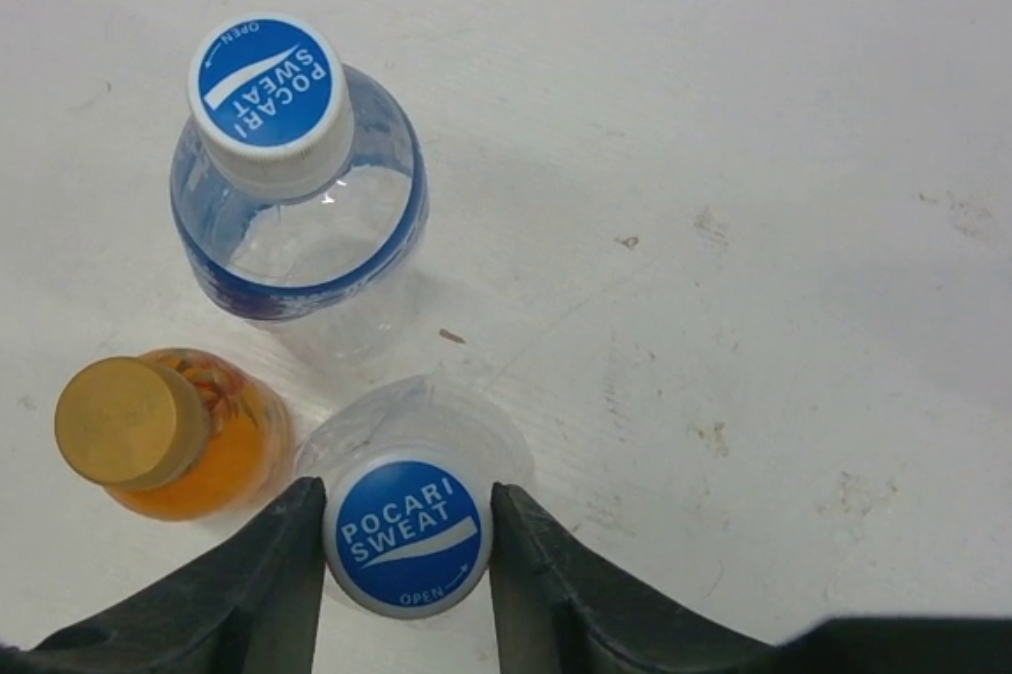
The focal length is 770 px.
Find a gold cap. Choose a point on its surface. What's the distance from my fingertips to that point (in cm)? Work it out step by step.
Where the fingertips would meet: pixel (404, 492), depth ≈ 14.9 cm
Gold cap: pixel (120, 421), depth ≈ 22.4 cm
Forward = object depth - fingertip depth = 22.4 - 14.9 = 7.5 cm
Right of the fingertips ≈ -8.5 cm
Down from the fingertips ≈ -1.1 cm
Distance = √(forward² + right² + down²) = √(7.5² + (-8.5)² + (-1.1)²) = 11.4 cm
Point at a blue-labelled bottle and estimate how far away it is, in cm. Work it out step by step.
Pixel: (298, 240)
Edge pixels: (173, 168), (426, 204)
Apparent size = √((426 - 173)² + (204 - 168)²) = 256 px
Actual size ≈ 6.1 cm
Distance from the camera = focal length · actual size / apparent size = 770 · 6.1 / 256 = 18.3 cm
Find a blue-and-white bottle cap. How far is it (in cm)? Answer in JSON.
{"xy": [407, 535], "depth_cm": 13.5}
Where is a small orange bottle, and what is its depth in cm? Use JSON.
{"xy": [208, 453], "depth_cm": 25.1}
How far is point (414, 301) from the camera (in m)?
0.349
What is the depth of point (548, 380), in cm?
34.4
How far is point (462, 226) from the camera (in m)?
0.353
